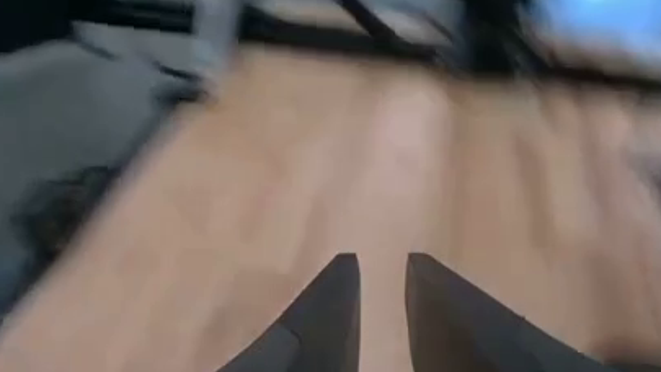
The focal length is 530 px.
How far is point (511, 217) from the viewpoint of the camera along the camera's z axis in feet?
1.681

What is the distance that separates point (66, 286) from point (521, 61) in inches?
24.11

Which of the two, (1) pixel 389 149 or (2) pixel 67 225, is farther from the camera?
(1) pixel 389 149

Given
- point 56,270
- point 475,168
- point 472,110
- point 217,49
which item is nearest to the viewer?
point 56,270

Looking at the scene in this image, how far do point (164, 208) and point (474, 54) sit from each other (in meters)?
0.469

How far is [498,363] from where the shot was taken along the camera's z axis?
6.3 cm

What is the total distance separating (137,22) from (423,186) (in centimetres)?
54.9

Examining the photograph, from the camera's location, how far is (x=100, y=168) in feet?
1.739

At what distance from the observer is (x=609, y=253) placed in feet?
1.573

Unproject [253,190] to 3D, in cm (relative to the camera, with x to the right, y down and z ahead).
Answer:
(-7.6, 0.4, 53.3)

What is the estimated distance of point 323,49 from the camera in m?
0.777

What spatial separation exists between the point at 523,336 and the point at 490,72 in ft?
2.308

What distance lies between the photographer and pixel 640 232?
50.2 centimetres

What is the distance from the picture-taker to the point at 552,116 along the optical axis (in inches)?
25.91

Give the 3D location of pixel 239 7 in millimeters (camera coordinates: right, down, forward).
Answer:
(-129, -254, 752)

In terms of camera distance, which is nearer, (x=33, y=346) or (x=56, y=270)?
(x=33, y=346)

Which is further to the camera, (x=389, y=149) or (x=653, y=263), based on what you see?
(x=389, y=149)

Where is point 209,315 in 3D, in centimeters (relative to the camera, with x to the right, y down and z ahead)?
(-9.3, 10.1, 41.6)

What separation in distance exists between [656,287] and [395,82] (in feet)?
1.303

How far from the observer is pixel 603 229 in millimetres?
504

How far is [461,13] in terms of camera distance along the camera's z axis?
2.723 feet

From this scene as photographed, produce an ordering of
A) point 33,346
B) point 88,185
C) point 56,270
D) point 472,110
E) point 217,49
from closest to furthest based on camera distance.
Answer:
point 33,346 → point 56,270 → point 88,185 → point 472,110 → point 217,49

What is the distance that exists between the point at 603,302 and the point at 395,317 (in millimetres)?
176
